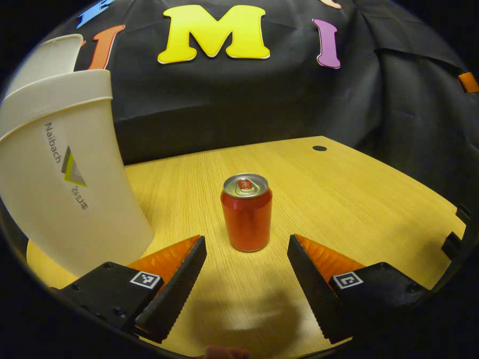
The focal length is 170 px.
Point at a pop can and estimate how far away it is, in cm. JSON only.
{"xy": [247, 212], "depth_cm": 17.2}
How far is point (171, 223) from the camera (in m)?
0.263
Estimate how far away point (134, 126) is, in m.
0.397
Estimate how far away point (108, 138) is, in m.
0.140
